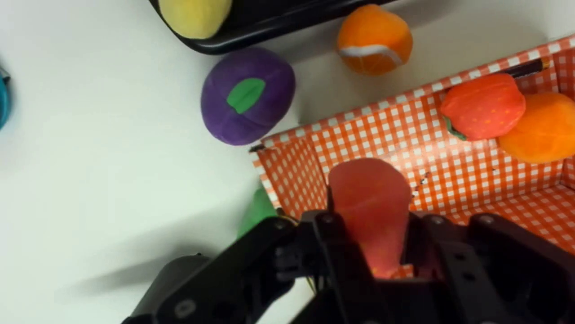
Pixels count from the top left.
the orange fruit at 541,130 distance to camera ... 247mm
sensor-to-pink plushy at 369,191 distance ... 139mm
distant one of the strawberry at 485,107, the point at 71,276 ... The point at 71,276
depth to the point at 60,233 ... 374mm
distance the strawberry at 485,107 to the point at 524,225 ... 126mm
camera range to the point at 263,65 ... 237mm
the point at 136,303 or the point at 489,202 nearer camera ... The point at 489,202
